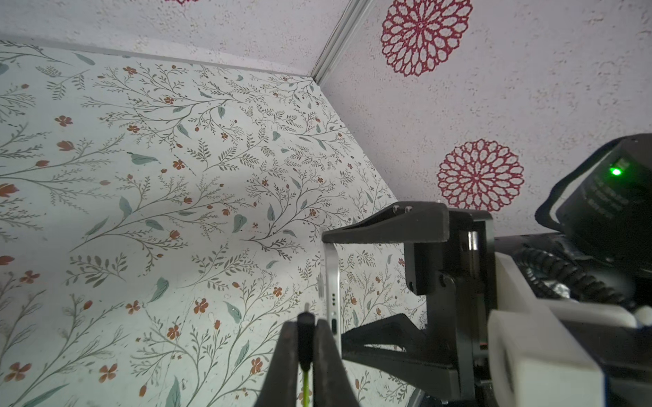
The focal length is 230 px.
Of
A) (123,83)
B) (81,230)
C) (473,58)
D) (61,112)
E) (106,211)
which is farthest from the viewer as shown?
(473,58)

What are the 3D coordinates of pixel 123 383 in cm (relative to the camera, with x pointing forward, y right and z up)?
(20.5, -18.8, -15.7)

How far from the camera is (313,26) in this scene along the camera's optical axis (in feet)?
2.03

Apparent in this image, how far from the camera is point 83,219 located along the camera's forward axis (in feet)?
0.80

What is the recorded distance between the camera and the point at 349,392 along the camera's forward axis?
62 millimetres

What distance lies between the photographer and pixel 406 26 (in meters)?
0.61

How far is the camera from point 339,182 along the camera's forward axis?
20.87 inches

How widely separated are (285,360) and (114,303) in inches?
10.40

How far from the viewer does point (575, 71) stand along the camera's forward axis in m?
0.46

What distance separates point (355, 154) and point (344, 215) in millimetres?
201

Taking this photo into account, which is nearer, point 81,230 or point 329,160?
point 81,230

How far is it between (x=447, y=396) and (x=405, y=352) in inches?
1.15

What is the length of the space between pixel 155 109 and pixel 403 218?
0.41 metres

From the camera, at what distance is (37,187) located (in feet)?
0.76

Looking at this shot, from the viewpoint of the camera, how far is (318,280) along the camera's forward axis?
36.4 cm

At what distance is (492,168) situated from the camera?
1.892 feet

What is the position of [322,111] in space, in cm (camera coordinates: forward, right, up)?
(63.6, -1.4, 23.8)

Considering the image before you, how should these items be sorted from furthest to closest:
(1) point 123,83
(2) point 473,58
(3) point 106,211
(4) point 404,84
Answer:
(4) point 404,84 → (2) point 473,58 → (1) point 123,83 → (3) point 106,211

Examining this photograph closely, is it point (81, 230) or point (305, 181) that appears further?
point (305, 181)

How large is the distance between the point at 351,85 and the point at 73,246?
73.7cm

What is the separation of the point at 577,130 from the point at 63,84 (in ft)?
2.82

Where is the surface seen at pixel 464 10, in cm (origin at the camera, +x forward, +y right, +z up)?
(53.0, 30.6, 40.2)
